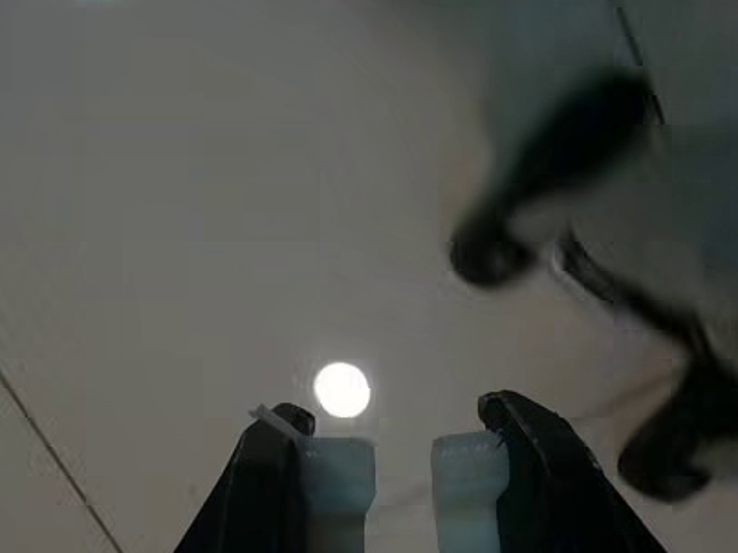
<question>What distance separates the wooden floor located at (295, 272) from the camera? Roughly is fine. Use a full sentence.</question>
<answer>I don't see a wooden floor.</answer>
